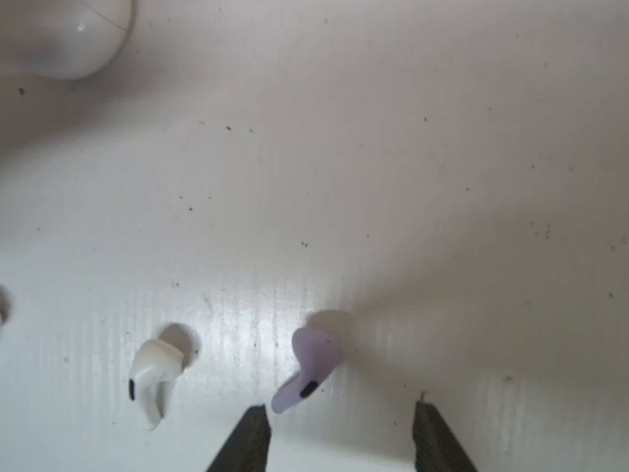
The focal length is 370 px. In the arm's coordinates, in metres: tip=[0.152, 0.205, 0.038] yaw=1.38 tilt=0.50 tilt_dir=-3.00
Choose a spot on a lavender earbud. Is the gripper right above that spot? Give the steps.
Lavender earbud: pixel (318, 352)
Spot straight below the gripper: (353, 376)
Gap right in the picture ≈ -0.013 m
Gap up in the picture ≈ 0.008 m
Picture right, in the arm's axes = (cos(yaw), sin(yaw)) = (cos(1.38), sin(1.38)) = (0.190, 0.982)
Picture up, in the arm's axes = (-sin(yaw), cos(yaw)) = (-0.982, 0.190)
Move = gap right × picture right + gap up × picture up = -0.013 × (0.190, 0.982) + 0.008 × (-0.982, 0.190) = (-0.010, -0.011) m
New position = tip + move = (0.152, 0.205) + (-0.010, -0.011) = (0.142, 0.194) m
Length of the move = √((-0.010)² + (-0.011)²) = 0.015 m
Lined up (within 0.02 m)? 0.015 < 0.02, so yes
